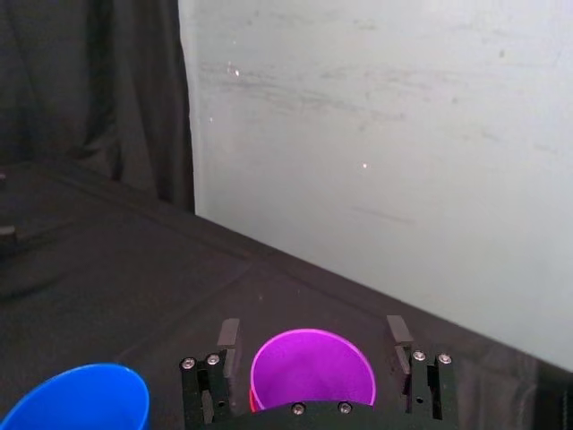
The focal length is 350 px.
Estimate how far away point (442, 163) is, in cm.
58.4
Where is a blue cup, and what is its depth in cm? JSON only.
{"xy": [92, 396], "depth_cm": 19.6}
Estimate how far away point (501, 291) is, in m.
0.60
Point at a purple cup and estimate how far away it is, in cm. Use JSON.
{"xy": [305, 365], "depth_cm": 23.8}
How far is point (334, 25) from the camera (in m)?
0.61
